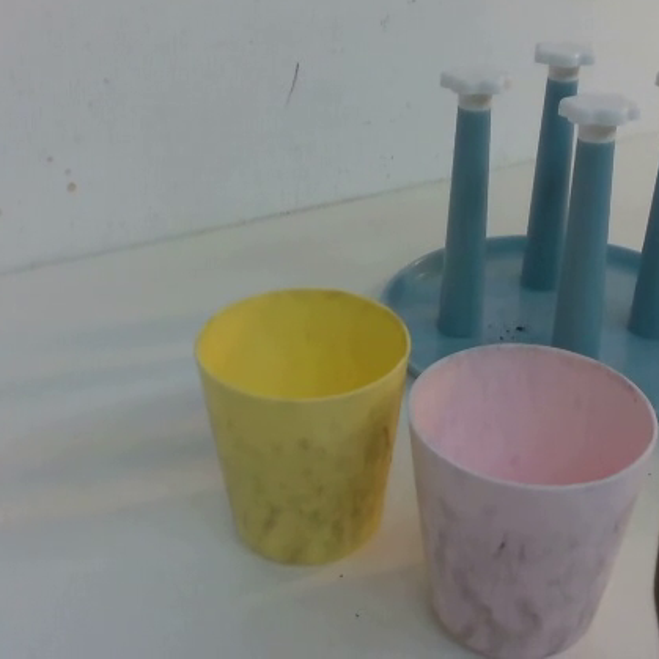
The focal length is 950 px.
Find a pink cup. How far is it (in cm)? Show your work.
Pixel: (529, 493)
Edge pixels: (419, 501), (634, 501)
Apparent span = 634 - 419 = 215 px
Actual span ~ 6.6 cm
Distance from the camera = focal length * actual span / apparent span = 950 * 6.6 / 215 = 29.2 cm
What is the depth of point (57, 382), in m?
0.466
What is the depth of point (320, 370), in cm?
38.6
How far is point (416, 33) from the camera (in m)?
0.628
